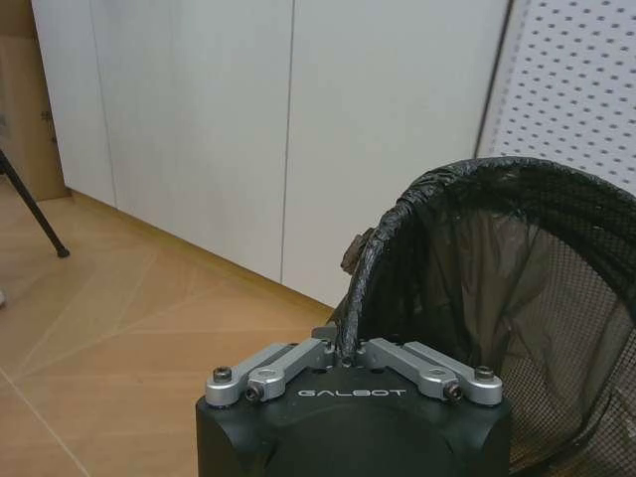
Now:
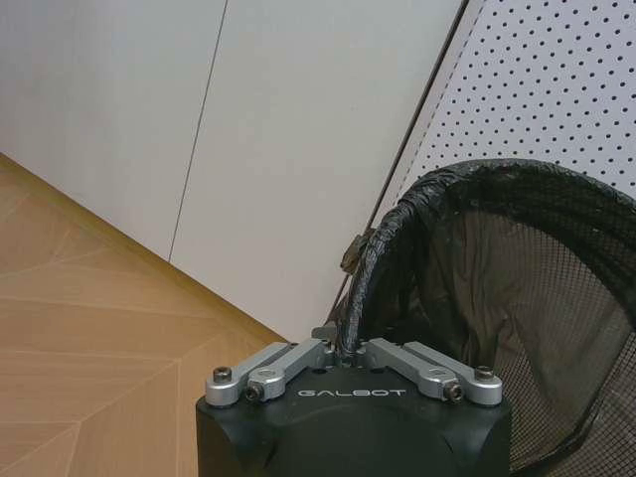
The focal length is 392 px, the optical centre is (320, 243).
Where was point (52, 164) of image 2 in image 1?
[173, 218]
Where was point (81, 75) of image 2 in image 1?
[184, 137]
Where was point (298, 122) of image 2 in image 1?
[374, 129]
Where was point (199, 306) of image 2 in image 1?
[314, 319]
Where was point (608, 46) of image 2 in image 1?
out of view
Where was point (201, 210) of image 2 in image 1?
[300, 230]
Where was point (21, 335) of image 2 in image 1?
[175, 361]
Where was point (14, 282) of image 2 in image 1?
[163, 319]
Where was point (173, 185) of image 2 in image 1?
[273, 213]
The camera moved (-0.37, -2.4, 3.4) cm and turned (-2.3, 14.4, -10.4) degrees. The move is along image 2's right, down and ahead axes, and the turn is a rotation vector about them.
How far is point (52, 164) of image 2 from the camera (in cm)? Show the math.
In image 1: (173, 218)
Lens distortion: small
Corrected for the turn = (173, 218) rotated by (2.3, -14.4, 10.4) degrees = (55, 158)
Shift in y = 158 − 164 = -6 px, too small to triangulate
Depth ≈ 101.9 cm
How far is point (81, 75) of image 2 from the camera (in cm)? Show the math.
In image 1: (184, 137)
Lens distortion: small
Corrected for the turn = (184, 137) rotated by (2.3, -14.4, 10.4) degrees = (85, 69)
Shift in y = 69 − 75 = -6 px, too small to triangulate
Depth ≈ 90.3 cm
